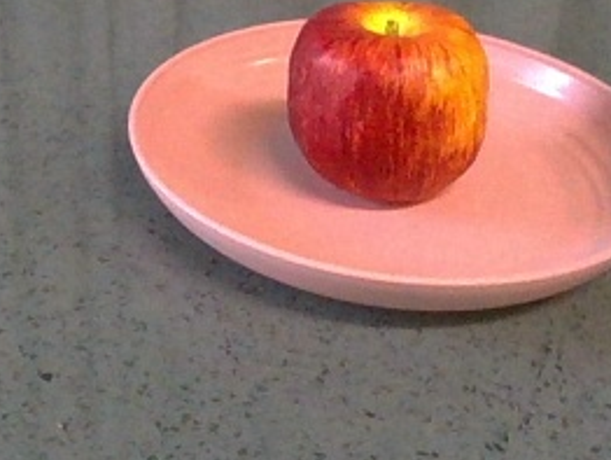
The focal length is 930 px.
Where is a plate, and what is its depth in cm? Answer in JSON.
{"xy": [567, 187], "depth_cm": 33.7}
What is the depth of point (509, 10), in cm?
52.9
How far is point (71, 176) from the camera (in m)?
0.359
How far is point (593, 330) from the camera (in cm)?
28.1
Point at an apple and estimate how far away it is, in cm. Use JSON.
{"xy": [385, 96], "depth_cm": 29.5}
